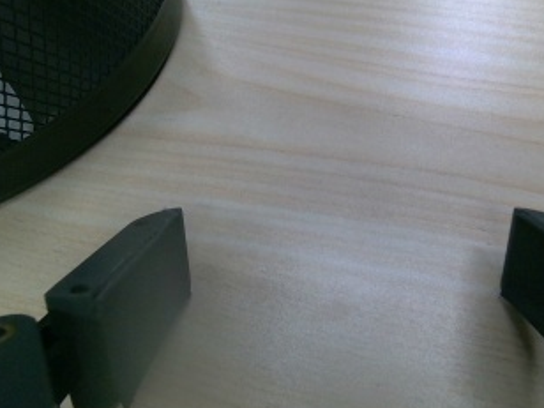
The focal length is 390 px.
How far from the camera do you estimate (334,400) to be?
0.370ft

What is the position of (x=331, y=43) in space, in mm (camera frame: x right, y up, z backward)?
(29, 77, -182)

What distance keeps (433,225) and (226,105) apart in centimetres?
9.9

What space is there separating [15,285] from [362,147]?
136 mm

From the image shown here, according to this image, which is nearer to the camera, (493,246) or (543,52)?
(493,246)

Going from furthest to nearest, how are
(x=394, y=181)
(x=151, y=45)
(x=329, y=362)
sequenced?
(x=151, y=45) > (x=394, y=181) > (x=329, y=362)

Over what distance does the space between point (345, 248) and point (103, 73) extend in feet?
0.388

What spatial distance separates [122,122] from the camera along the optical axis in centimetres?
17.1

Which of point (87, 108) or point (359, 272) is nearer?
point (359, 272)

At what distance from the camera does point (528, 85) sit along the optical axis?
15.9 centimetres

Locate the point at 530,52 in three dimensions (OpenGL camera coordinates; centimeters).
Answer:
(12.1, 7.2, -16.8)

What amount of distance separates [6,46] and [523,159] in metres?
0.196

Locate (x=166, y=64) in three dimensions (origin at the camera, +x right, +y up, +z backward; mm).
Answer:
(-48, 65, -185)

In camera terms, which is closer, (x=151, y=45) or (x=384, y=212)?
(x=384, y=212)

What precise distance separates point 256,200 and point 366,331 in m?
0.061

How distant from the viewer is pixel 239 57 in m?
0.183

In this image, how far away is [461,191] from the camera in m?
0.139

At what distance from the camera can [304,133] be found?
0.158 m

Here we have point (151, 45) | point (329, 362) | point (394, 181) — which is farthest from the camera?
point (151, 45)

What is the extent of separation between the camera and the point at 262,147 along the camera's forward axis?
0.516ft

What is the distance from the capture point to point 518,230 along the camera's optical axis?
0.088 m

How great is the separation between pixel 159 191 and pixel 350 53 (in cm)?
10.6

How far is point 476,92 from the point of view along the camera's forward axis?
0.523ft
